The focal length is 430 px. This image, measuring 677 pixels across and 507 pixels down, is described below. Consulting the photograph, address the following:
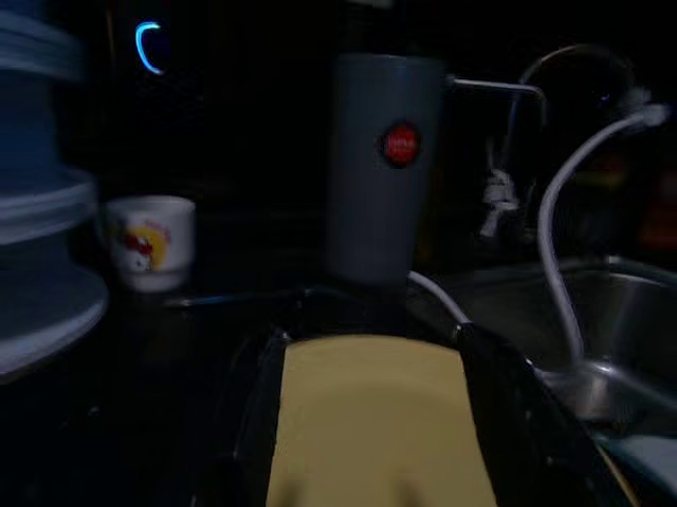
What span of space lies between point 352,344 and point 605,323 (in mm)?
496

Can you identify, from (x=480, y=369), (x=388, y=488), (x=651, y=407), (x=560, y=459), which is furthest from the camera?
(x=651, y=407)

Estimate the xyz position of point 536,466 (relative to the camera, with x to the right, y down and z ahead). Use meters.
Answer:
(0.030, 0.033, 0.065)

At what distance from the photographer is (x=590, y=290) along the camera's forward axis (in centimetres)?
61.6

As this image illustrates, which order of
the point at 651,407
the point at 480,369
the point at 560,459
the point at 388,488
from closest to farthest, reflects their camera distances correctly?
the point at 560,459 < the point at 480,369 < the point at 388,488 < the point at 651,407

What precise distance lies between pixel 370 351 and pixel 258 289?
0.564 feet

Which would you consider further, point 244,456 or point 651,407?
point 651,407

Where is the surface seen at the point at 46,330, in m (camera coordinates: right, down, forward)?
(-0.214, 0.056, 0.309)

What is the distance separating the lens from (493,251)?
62.8 cm

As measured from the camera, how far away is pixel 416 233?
481 millimetres

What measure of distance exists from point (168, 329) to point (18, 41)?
22.1 cm

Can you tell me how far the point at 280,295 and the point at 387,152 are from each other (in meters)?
0.18

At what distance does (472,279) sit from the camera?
1.824 feet

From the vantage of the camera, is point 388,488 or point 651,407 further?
point 651,407

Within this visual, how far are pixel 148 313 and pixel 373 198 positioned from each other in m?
0.24

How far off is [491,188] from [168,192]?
422 mm

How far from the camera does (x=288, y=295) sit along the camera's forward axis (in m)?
0.43

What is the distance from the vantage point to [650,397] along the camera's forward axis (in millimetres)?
558

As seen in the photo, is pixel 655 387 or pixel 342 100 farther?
pixel 655 387

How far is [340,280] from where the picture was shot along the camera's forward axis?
478mm

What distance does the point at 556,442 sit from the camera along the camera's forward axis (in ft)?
0.22

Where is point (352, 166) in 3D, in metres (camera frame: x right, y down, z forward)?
(0.013, -0.087, 0.431)

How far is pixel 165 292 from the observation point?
0.41 metres
